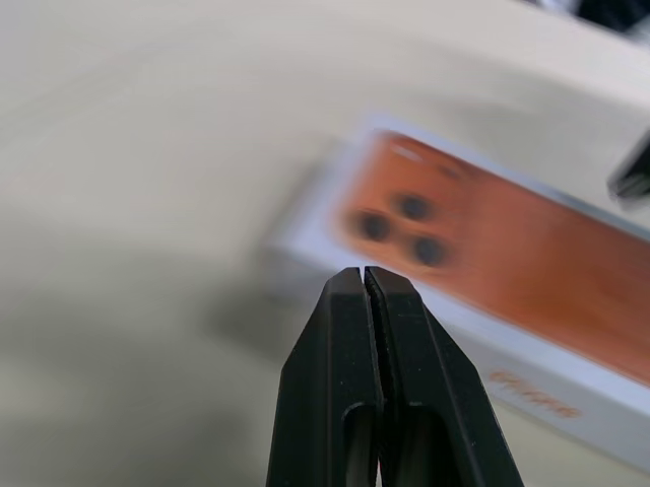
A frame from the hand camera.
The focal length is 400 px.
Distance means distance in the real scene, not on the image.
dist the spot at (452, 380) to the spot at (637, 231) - 11.6 centimeters
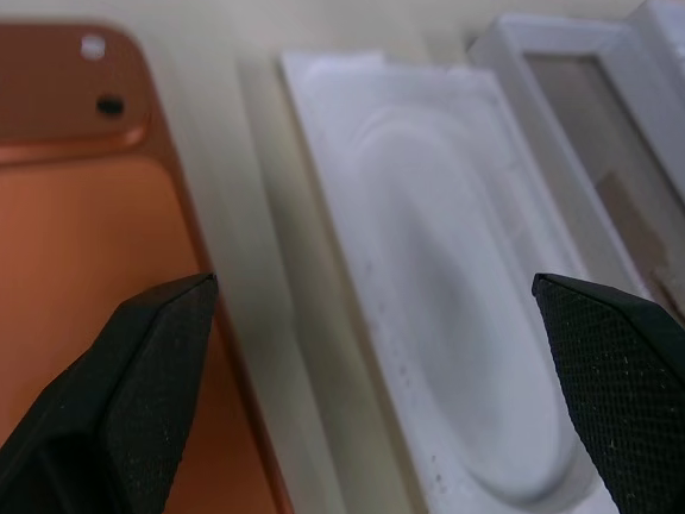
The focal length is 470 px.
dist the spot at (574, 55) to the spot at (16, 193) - 25.3 centimeters
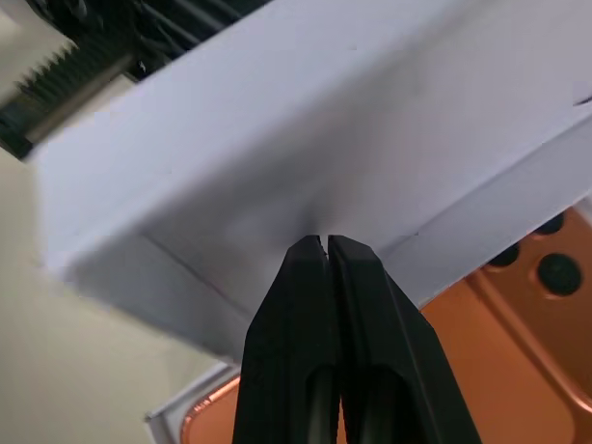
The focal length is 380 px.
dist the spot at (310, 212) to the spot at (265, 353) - 3.7 centimeters
